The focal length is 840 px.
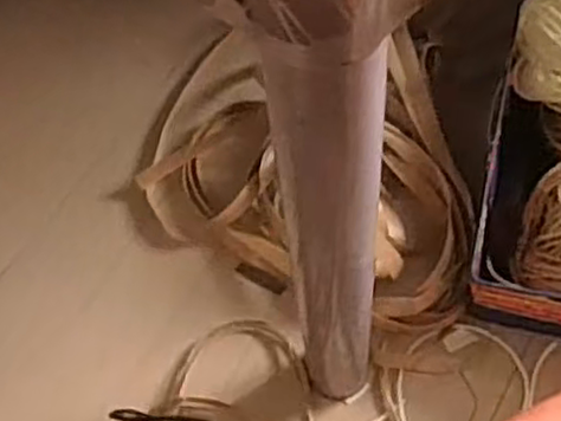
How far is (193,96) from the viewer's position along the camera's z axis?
3.748ft

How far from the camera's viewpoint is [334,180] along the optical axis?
21.21 inches

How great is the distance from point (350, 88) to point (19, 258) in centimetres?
75.2

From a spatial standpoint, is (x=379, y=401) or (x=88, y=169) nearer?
(x=379, y=401)

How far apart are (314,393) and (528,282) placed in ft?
0.91

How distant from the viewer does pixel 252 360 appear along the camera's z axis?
0.99 metres

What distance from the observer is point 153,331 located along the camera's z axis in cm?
102.9

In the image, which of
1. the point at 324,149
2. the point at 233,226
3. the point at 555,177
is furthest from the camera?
the point at 233,226

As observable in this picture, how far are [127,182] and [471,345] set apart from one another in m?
0.49

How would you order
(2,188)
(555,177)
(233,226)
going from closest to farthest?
1. (555,177)
2. (233,226)
3. (2,188)

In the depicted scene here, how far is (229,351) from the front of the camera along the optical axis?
3.255 ft

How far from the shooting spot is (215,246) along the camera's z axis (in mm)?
1068

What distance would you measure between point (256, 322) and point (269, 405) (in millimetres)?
104

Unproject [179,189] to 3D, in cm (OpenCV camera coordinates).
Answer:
(-13.2, -2.7, 110.1)

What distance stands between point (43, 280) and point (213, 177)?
0.25 metres

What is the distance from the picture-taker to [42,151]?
1186 millimetres

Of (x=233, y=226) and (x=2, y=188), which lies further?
(x=2, y=188)

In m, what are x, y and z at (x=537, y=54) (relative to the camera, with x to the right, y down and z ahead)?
(0.312, -0.188, 0.991)

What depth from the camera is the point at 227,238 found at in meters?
1.06

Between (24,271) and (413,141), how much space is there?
524 mm

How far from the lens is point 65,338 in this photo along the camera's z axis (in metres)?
1.03

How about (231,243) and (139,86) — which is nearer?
(231,243)

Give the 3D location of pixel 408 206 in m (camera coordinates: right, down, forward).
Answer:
(0.166, -0.005, 1.074)
